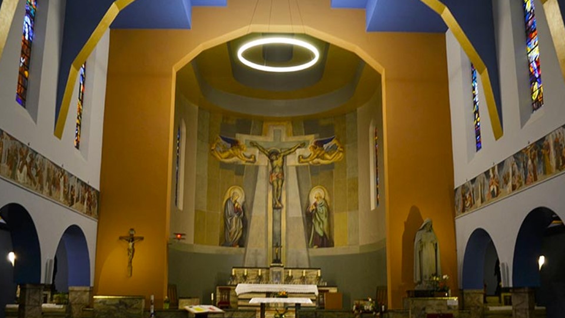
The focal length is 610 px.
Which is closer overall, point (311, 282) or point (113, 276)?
point (113, 276)

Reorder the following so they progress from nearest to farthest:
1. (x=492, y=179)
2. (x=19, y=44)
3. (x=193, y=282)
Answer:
1. (x=19, y=44)
2. (x=492, y=179)
3. (x=193, y=282)

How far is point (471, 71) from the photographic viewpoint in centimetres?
1555

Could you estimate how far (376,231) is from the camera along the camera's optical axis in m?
20.2

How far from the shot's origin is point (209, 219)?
22122 mm

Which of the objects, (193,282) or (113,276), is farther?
(193,282)

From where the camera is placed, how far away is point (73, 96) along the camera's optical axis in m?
14.2

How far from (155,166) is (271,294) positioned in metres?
4.88

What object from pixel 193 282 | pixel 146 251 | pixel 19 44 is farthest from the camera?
pixel 193 282

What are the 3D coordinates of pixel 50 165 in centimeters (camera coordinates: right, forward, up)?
(-476, 1257, -13)

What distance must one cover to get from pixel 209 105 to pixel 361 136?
5.73m

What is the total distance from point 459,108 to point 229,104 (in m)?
10.0

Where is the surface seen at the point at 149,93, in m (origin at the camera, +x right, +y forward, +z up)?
(-3.62, 16.64, 1.77)

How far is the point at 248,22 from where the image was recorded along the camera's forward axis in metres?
17.0

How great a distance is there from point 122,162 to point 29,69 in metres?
4.55

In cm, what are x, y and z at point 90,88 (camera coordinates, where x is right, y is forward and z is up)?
(-486, 1551, 180)

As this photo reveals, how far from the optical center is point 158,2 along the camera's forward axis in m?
15.8

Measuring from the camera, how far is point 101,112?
16.2 meters

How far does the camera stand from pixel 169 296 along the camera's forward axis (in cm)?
1834

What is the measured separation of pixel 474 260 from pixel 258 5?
8931mm

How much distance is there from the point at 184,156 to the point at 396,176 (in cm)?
794

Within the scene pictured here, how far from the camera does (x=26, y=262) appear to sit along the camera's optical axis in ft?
39.7

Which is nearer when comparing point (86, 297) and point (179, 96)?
point (86, 297)
